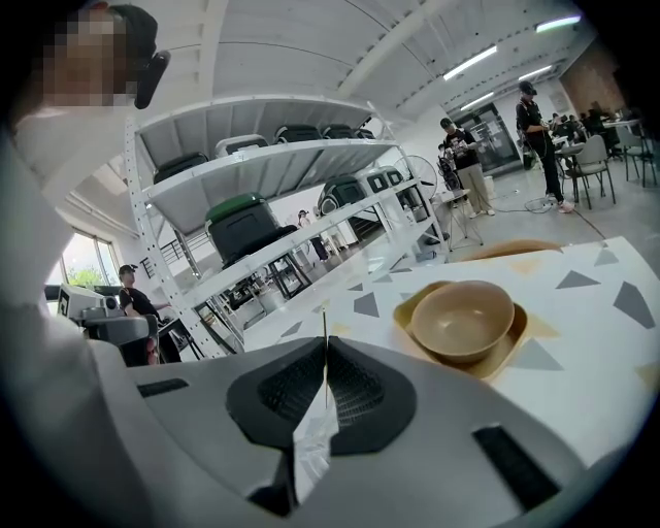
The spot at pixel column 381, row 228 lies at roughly 437.0 cm from the camera.
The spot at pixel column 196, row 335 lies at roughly 38.8 cm from the camera.
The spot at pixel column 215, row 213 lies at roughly 53.4 cm from the camera.
